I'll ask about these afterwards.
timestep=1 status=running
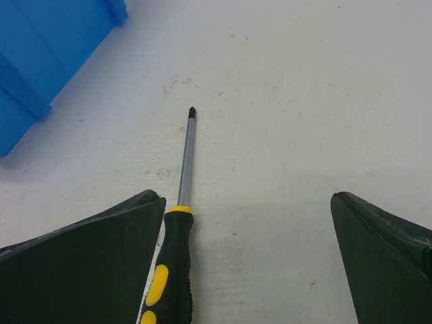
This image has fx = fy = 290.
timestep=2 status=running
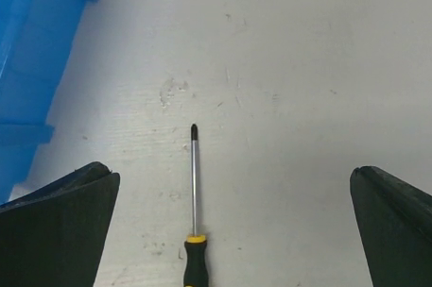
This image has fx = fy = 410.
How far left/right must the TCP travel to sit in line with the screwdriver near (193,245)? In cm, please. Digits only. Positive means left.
3.7

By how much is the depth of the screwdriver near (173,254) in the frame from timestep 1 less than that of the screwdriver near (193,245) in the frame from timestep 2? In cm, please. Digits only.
17.2

